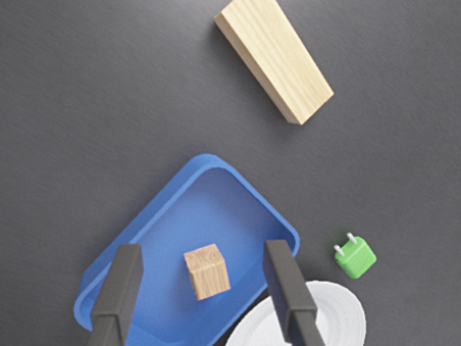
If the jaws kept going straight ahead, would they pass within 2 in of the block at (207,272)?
nope
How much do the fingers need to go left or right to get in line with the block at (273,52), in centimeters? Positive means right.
5.8
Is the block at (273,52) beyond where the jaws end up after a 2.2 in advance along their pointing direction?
yep
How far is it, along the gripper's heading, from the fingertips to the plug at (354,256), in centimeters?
14.4
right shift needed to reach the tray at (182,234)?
nope
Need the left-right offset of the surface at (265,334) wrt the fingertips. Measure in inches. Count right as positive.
2.8
